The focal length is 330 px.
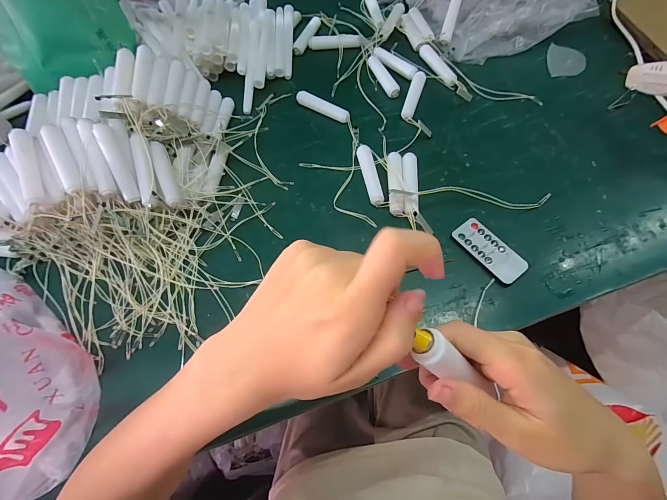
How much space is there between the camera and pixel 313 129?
49.4 centimetres

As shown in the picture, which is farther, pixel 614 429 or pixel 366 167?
pixel 366 167

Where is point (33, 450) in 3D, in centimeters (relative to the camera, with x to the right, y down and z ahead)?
(-24.1, 16.1, 27.1)

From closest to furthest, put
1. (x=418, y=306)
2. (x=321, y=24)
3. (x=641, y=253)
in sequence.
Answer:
(x=418, y=306)
(x=641, y=253)
(x=321, y=24)

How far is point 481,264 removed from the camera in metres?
0.37

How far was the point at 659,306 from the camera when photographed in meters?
0.56

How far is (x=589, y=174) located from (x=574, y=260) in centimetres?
13.5

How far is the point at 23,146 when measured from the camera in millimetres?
379

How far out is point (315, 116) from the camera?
1.649 feet

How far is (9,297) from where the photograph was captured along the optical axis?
1.209 ft

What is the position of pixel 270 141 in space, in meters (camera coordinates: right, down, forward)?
(-0.092, -0.160, 0.488)

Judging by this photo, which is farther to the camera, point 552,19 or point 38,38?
point 552,19

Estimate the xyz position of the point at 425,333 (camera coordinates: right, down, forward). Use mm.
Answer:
(47, 43, 168)

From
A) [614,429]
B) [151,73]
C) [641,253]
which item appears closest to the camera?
[614,429]

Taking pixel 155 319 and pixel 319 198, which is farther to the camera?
pixel 319 198

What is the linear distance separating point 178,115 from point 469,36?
470mm

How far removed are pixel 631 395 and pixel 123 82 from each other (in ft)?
3.03

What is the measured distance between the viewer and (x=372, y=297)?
5.48 inches

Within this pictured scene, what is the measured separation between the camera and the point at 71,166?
0.37 metres

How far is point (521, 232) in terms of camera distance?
38.5cm

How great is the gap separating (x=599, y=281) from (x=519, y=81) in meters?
0.34

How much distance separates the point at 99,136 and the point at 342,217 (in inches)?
11.48

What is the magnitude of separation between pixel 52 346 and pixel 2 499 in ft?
0.39
